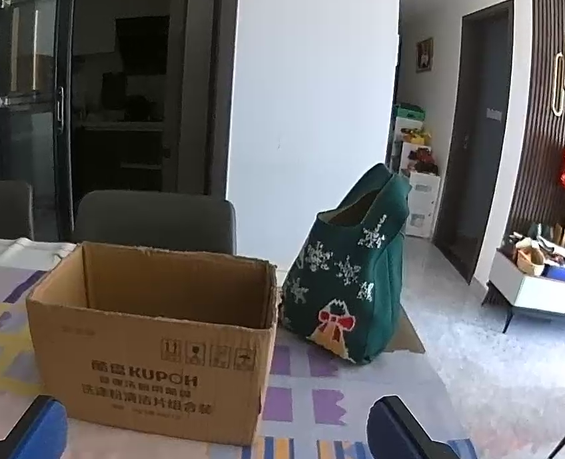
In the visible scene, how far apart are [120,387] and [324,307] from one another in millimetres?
271

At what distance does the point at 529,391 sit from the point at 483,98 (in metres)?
2.303

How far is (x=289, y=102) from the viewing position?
1431 millimetres

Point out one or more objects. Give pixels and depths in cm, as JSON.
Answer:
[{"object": "green festive bag", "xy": [352, 263], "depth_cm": 50.5}, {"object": "open brown cardboard box", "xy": [155, 339], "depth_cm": 31.4}]

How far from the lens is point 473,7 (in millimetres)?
2726

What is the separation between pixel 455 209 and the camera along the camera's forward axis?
11.157ft

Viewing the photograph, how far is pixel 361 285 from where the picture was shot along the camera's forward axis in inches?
19.55

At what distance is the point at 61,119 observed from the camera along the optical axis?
4.927ft

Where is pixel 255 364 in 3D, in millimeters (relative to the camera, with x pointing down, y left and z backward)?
(110, 21, -324)

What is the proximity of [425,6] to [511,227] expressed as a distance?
2.570m

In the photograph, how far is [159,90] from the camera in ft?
11.089

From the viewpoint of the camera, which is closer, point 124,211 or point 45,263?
point 45,263

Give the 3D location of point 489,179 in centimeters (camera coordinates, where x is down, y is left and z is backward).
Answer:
(-42.0, -161.1, -289.8)

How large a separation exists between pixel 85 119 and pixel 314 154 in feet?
8.970

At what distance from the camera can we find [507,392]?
157.6 centimetres

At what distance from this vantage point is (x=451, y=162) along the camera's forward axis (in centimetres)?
331.8

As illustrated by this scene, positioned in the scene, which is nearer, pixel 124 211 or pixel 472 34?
pixel 124 211

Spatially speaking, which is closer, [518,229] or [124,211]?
[124,211]
